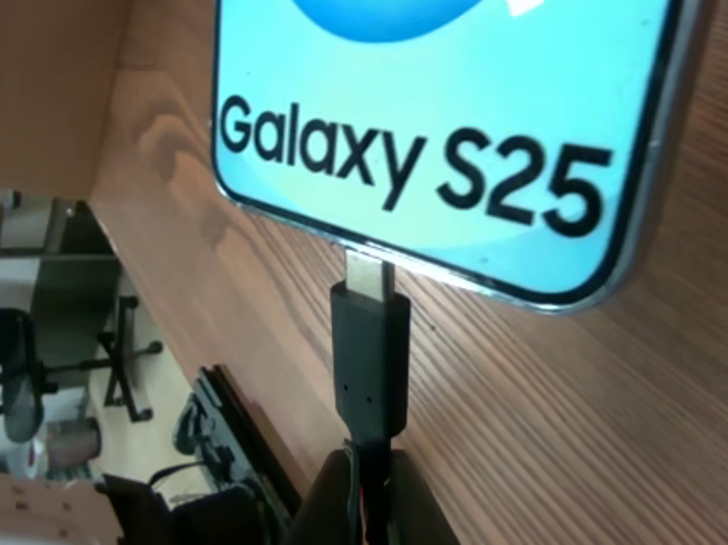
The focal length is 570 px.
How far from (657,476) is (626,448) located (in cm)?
1.7

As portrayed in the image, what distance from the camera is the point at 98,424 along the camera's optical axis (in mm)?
2679

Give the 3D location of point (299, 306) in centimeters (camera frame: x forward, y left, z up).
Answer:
(43.5, 4.9, -2.6)

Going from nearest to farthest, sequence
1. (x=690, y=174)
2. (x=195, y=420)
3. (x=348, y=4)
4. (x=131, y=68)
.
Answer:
(x=348, y=4) < (x=690, y=174) < (x=195, y=420) < (x=131, y=68)

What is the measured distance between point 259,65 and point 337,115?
18mm

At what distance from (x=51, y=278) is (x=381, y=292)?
2.44 metres

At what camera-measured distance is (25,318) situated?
81.54 inches

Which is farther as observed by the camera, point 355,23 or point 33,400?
point 33,400

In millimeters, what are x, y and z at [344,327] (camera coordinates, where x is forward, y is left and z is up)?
(96, 3, -9)

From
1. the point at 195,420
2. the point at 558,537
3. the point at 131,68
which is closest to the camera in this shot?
the point at 558,537

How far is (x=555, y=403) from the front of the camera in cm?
28.5

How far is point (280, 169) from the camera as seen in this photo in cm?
8.1

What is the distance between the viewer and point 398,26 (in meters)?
0.06

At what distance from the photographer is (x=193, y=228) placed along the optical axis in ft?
1.82

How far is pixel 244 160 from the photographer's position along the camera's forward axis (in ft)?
0.28

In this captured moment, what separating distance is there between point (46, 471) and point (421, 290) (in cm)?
273.3

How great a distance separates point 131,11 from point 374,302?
69.9 cm

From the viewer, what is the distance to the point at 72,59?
652 millimetres

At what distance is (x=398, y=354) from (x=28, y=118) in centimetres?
71.9

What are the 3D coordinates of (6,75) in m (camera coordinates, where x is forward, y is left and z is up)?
(0.624, 0.397, 0.219)

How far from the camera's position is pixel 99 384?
2.62m

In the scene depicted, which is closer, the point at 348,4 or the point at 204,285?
the point at 348,4
